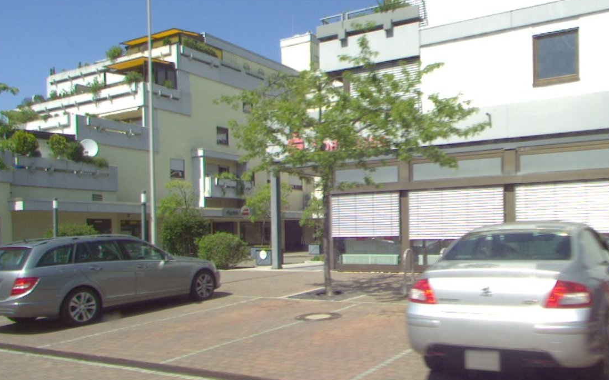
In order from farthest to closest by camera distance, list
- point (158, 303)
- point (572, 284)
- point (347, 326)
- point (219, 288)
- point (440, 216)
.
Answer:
point (440, 216)
point (219, 288)
point (158, 303)
point (347, 326)
point (572, 284)

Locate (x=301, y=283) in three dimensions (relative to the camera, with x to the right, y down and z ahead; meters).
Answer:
(-0.05, 2.33, 14.23)

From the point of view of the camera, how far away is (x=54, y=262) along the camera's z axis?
9655 millimetres

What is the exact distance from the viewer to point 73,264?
9709mm

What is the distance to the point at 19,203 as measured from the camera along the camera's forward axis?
27114 millimetres

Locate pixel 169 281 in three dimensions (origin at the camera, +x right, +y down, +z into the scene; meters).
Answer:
(-2.62, 1.75, 11.17)

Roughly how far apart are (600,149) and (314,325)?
8.82m

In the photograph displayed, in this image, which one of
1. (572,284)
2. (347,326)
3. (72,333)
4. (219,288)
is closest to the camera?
(572,284)

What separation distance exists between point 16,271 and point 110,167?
24215 mm

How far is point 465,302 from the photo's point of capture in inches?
177

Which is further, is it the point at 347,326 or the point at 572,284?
the point at 347,326

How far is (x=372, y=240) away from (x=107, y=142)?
883 inches

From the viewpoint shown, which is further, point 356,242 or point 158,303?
point 356,242

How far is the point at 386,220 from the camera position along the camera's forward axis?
16003 millimetres

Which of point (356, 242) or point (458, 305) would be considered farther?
point (356, 242)

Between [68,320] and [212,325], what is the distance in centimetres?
247

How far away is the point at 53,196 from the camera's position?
3013 centimetres

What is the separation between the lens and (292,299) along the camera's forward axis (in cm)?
1122

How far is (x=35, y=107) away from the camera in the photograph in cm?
4348

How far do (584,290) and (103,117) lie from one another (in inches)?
1520

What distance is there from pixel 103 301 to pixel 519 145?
1029cm

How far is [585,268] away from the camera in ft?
14.5

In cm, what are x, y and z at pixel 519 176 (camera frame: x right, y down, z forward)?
(562, -37, 1373)
